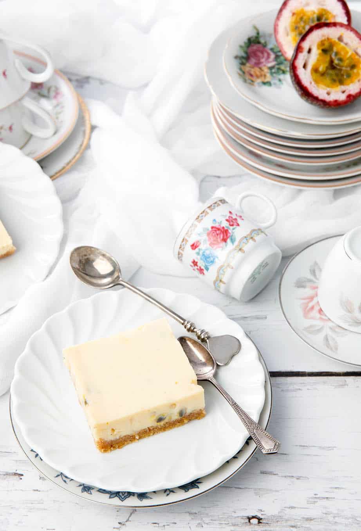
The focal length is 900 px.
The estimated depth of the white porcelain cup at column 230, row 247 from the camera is 57 cm.
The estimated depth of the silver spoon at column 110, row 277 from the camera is 59 cm.
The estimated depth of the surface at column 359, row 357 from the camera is 54 cm.
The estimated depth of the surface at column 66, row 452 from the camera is 50 cm.
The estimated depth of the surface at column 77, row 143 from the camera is 69 cm.
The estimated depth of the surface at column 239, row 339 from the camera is 54 cm.
